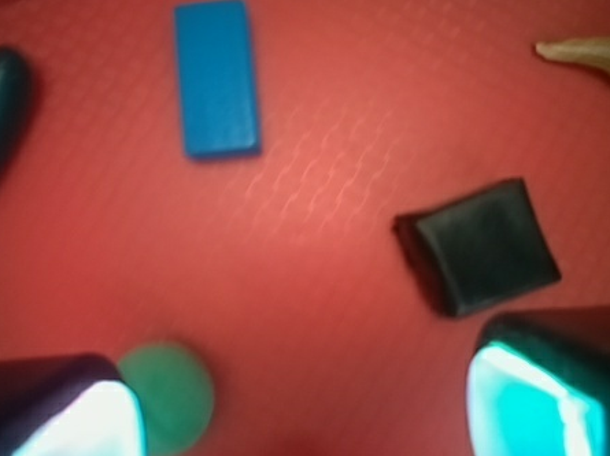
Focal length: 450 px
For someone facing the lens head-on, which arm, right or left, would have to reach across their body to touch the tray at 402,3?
Right.
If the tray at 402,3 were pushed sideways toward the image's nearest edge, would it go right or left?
Right.
